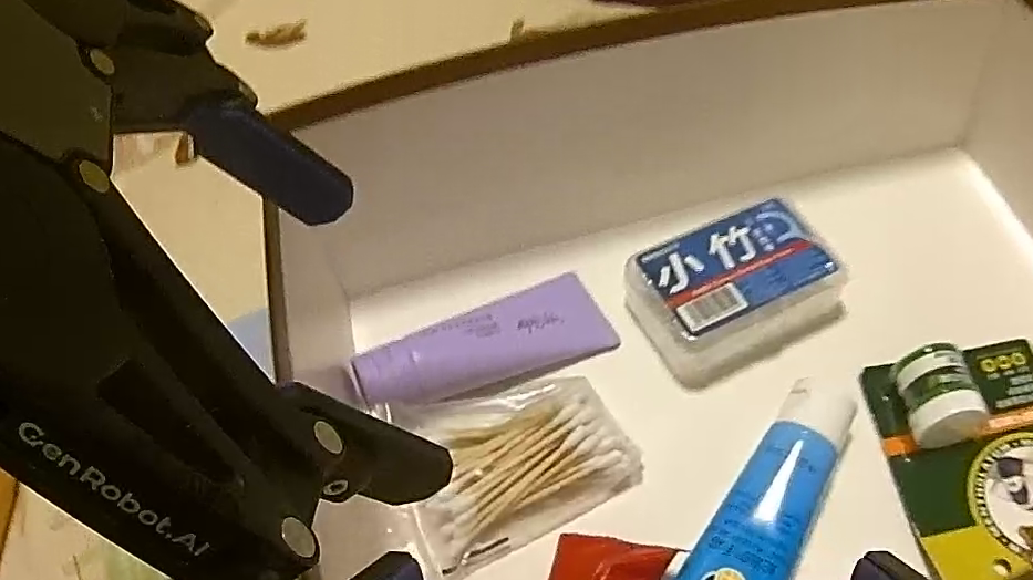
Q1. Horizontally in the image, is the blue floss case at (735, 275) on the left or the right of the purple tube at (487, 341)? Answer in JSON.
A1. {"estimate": "right"}

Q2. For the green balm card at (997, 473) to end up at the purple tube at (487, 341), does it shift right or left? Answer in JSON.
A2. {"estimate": "left"}

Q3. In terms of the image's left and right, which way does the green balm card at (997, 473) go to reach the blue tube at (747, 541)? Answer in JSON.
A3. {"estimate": "left"}

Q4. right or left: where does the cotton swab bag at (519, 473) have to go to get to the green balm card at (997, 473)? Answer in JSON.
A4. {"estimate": "right"}

